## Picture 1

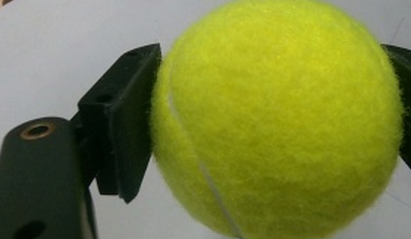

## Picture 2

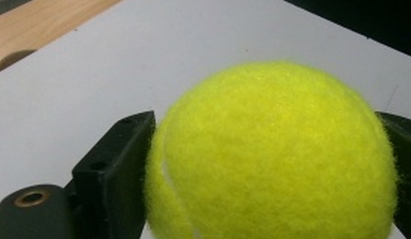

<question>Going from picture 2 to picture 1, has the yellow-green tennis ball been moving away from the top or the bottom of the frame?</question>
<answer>the bottom</answer>
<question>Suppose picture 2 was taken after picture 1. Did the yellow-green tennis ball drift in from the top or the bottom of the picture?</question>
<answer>the top</answer>
